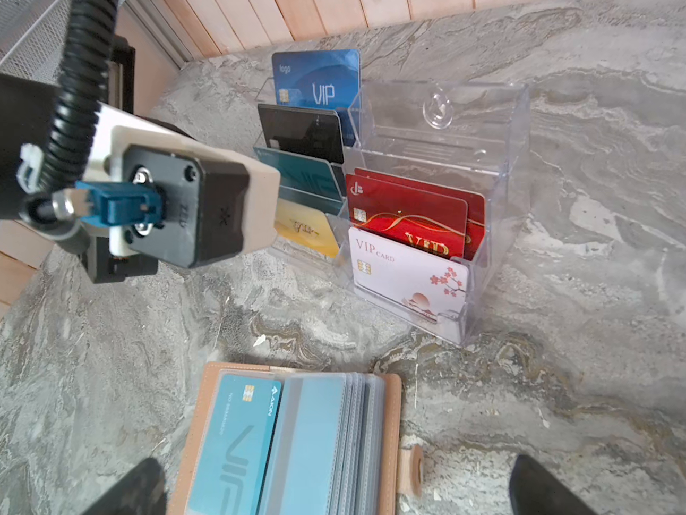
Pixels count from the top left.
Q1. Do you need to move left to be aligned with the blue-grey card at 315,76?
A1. yes

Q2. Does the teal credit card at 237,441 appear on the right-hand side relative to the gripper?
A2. no

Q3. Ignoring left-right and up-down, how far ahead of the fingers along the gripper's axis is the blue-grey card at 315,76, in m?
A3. 0.215 metres

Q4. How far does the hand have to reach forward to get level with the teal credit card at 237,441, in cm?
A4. 11.3 centimetres

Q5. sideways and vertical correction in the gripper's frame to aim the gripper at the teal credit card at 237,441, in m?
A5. 0.066 metres left, then 0.124 metres down

